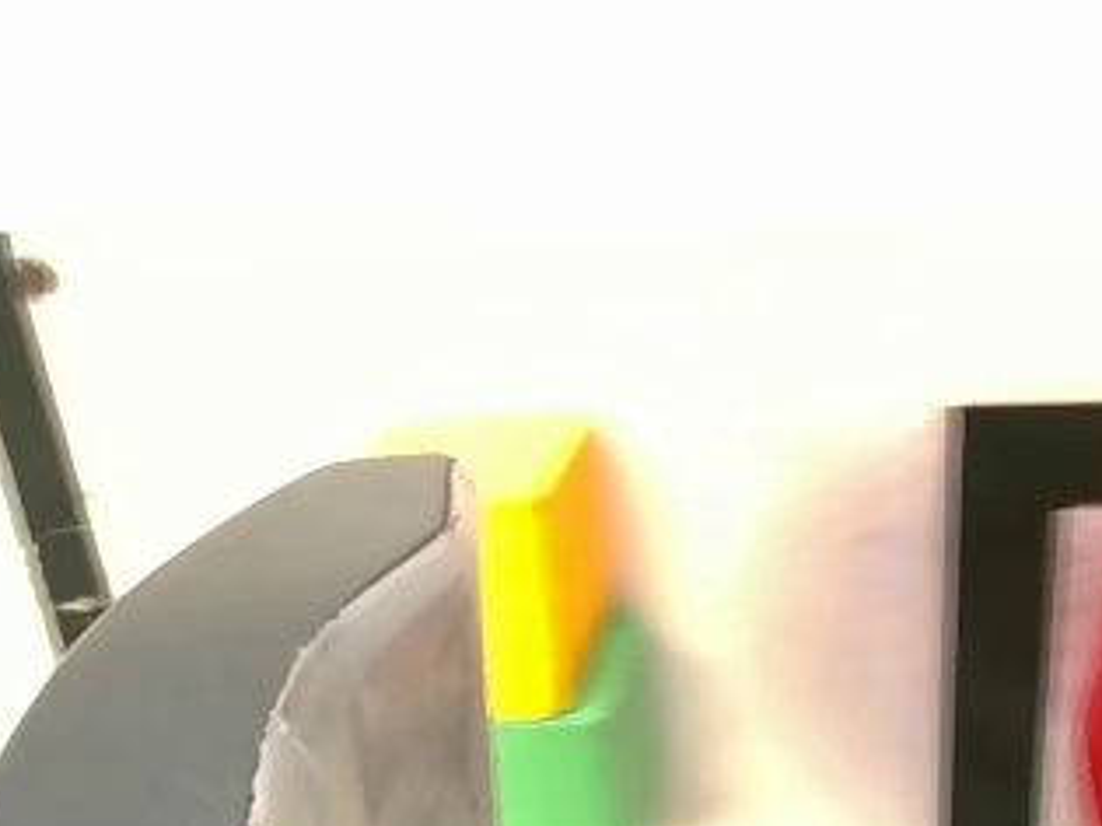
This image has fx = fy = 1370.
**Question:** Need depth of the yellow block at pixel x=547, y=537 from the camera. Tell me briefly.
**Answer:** Looks like 8.5 in.

